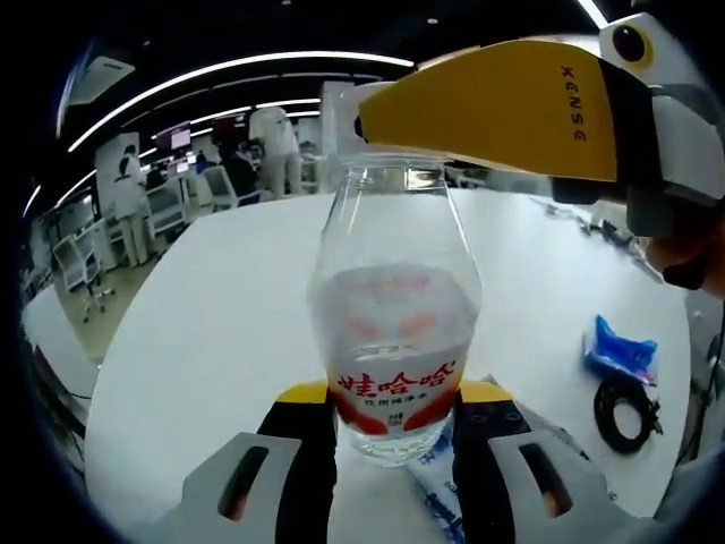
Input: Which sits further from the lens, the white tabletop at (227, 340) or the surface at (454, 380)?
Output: the white tabletop at (227, 340)
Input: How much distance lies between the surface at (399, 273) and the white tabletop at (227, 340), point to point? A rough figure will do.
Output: roughly 11 inches
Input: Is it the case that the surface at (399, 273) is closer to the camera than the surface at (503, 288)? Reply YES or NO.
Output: YES
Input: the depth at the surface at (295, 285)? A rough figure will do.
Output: roughly 14 inches
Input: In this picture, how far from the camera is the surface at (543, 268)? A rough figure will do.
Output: roughly 17 inches
